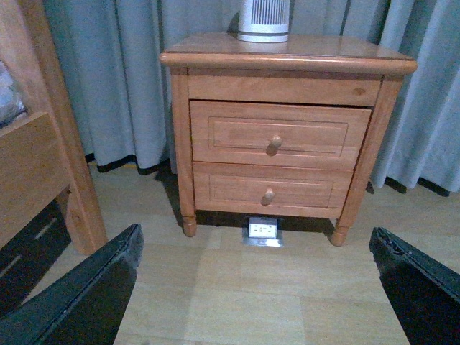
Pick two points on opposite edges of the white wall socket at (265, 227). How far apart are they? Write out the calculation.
Real size ≈ 8.2 cm
Opposite edges: (248, 227), (277, 228)
Apparent size = √((277 − 248)² + (228 − 227)²) = 29 px
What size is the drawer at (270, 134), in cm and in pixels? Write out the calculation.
Real size ≈ 35.6 cm
Opposite edges: (192, 131), (361, 139)
Apparent size = √((361 − 192)² + (139 − 131)²) = 169 px
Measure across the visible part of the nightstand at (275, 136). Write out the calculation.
Real size ≈ 43.0 cm
Opposite edges: (174, 130), (380, 143)
Apparent size = √((380 − 174)² + (143 − 130)²) = 206 px
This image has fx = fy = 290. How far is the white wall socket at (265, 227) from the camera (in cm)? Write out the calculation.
Distance = focal length × real size ÷ apparent size = 290 × 8.2 ÷ 29 = 82.0 cm
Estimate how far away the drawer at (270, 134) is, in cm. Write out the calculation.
Distance = focal length × real size ÷ apparent size = 290 × 35.6 ÷ 169 = 61.1 cm
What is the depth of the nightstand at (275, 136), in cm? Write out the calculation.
Distance = focal length × real size ÷ apparent size = 290 × 43.0 ÷ 206 = 60.5 cm
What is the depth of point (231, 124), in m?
0.599
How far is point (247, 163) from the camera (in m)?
0.649
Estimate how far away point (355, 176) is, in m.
0.637
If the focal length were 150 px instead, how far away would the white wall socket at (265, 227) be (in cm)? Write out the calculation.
Distance = focal length × real size ÷ apparent size = 150 × 8.2 ÷ 29 = 42.4 cm
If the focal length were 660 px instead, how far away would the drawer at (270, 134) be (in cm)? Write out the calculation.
Distance = focal length × real size ÷ apparent size = 660 × 35.6 ÷ 169 = 139.0 cm
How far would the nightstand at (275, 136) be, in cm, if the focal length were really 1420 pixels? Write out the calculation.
Distance = focal length × real size ÷ apparent size = 1420 × 43.0 ÷ 206 = 296.4 cm
